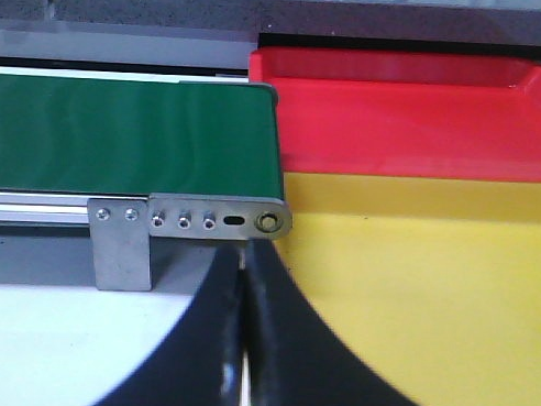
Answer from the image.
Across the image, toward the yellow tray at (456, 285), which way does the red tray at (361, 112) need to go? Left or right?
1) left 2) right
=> 2
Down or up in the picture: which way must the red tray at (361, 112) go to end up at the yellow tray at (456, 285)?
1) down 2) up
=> 1
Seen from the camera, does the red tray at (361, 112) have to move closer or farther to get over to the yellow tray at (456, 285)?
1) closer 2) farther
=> 1
